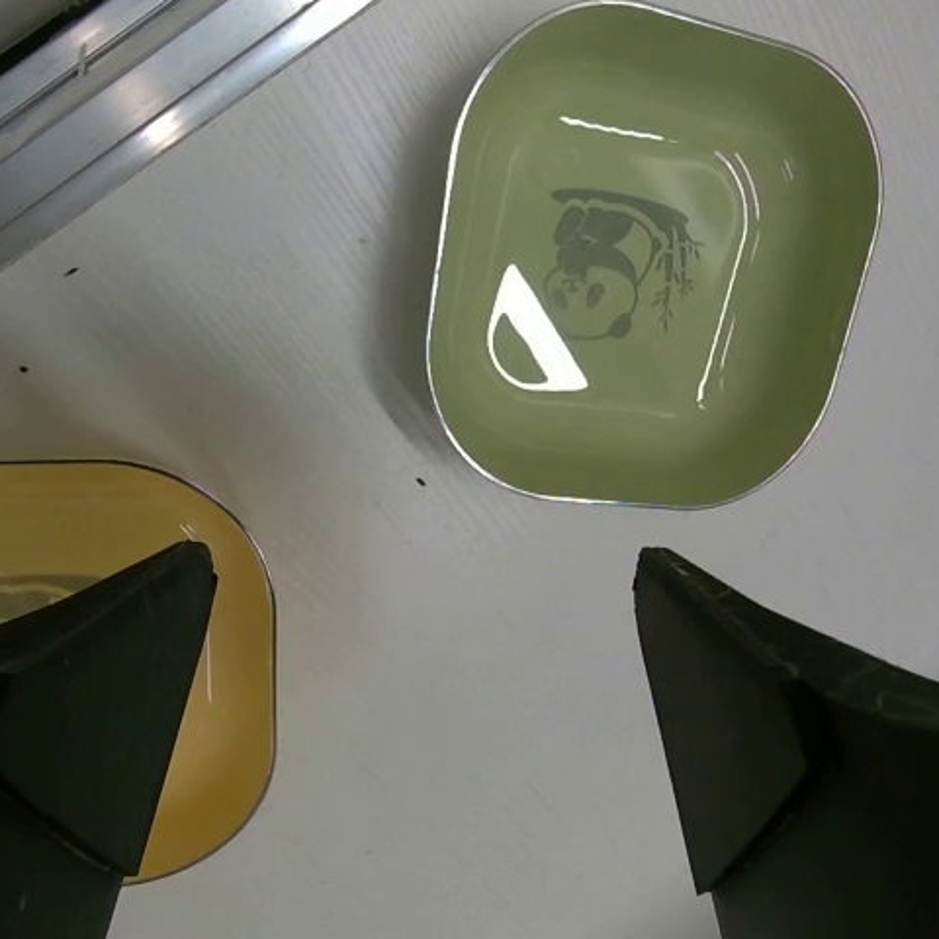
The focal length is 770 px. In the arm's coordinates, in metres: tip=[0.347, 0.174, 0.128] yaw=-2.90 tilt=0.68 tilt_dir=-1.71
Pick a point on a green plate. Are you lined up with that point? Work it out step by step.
Green plate: pixel (656, 255)
Spot straight below the gripper: (336, 439)
Offset right in the picture ≈ 0.113 m
Offset up in the picture ≈ 0.060 m
Picture right, in the arm's axes = (cos(yaw), sin(yaw)) = (cos(-2.90), sin(-2.90)) = (-0.971, -0.239)
Picture up, in the arm's axes = (-sin(yaw), cos(yaw)) = (0.239, -0.971)
Move = offset right × picture right + offset up × picture up = 0.113 × (-0.971, -0.239) + 0.060 × (0.239, -0.971) = (-0.095, -0.085) m
Target = tip + move = (0.347, 0.174) + (-0.095, -0.085) = (0.252, 0.089) m
Distance to move = √((-0.095)² + (-0.085)²) = 0.127 m
Lined up (within 0.02 m)? 0.127 ≥ 0.02, so no
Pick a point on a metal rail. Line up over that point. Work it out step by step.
Metal rail: pixel (51, 137)
Spot straight below the gripper: (336, 439)
Offset right in the picture ≈ -0.080 m
Offset up in the picture ≈ 0.095 m
Picture right, in the arm's axes = (cos(yaw), sin(yaw)) = (cos(-2.90), sin(-2.90)) = (-0.971, -0.239)
Picture up, in the arm's axes = (-sin(yaw), cos(yaw)) = (0.239, -0.971)
Move = offset right × picture right + offset up × picture up = -0.080 × (-0.971, -0.239) + 0.095 × (0.239, -0.971) = (0.100, -0.073) m
Target = tip + move = (0.347, 0.174) + (0.100, -0.073) = (0.447, 0.101) m
Distance to move = √(0.100² + (-0.073)²) = 0.124 m
Lined up already (within 0.02 m)? 0.124 ≥ 0.02, so no
